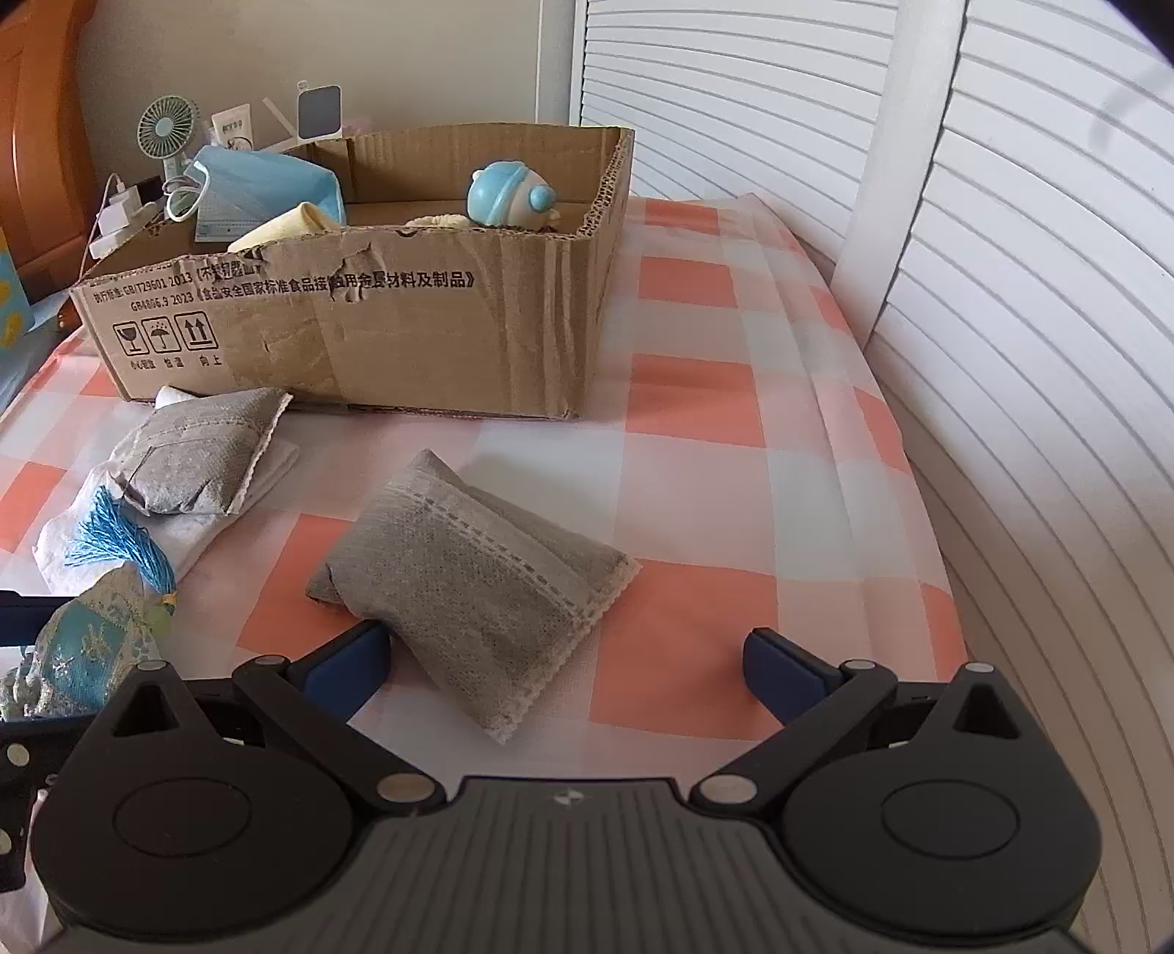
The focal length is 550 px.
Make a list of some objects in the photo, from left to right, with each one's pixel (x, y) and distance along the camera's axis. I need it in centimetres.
gray fabric pouch: [199, 456]; 17.0 cm
blue face mask: [235, 192]; 24.1 cm
cardboard box: [375, 313]; 17.6 cm
gray fabric pouch: [491, 596]; 14.6 cm
blue and white toy: [508, 193]; 27.0 cm

